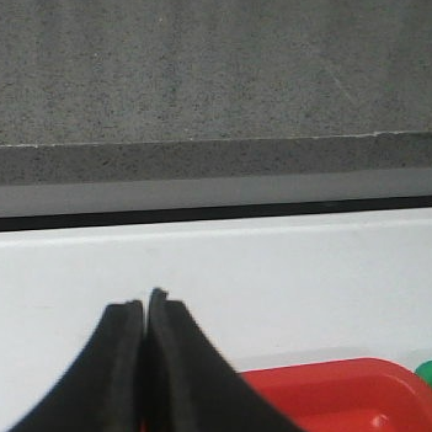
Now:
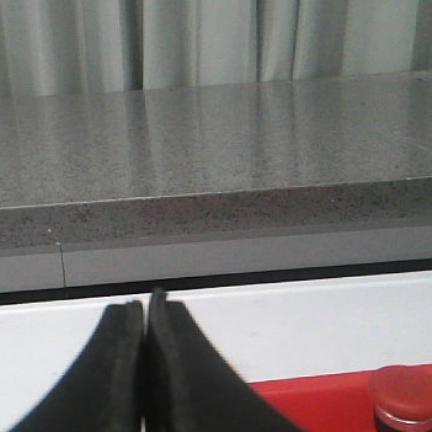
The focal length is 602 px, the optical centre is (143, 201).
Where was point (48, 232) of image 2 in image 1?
out of view
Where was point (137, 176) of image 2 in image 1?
[31, 105]
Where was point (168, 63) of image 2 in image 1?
out of view
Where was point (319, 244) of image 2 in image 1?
[218, 188]
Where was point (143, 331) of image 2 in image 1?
on the gripper
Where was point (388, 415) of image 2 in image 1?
out of view
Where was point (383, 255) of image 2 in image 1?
[278, 198]
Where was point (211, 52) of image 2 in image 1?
out of view
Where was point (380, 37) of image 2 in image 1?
out of view
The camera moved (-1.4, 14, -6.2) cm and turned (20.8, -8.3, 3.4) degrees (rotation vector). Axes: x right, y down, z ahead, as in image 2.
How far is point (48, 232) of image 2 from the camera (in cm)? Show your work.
Match in image 1: out of view, so can't triangulate
Depth by eye ≈ 55.0 cm
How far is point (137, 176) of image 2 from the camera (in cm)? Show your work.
Match in image 1: (31, 105)
Lens distortion: small
Corrected for the turn = (31, 105) rotated by (-20.8, 8.3, -3.4) degrees = (121, 330)
Disparity in y = 330 − 176 = 154 px
Pixels from centre = 330 − 201 = 129 px
Depth = (focal length × move down − pixels from centre × move ahead) ÷ disparity = (602 × 14 − 129 × (-6.2)) ÷ 154 = (8428 − (-799.8)) ÷ 154 = 9227.8 ÷ 154 = 59.9 cm
